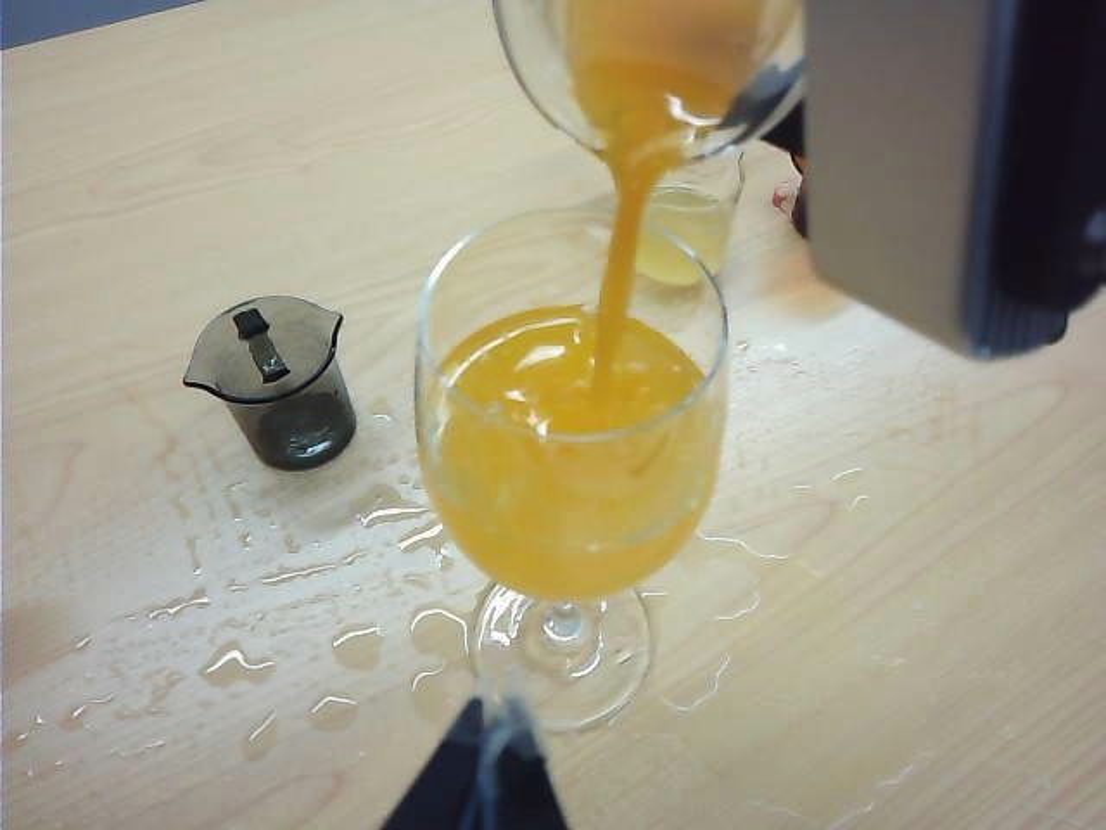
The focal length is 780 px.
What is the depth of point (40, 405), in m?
0.39
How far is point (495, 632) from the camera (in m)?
0.33
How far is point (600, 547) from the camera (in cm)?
17.5
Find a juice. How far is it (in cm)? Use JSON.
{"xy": [565, 514], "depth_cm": 17.2}
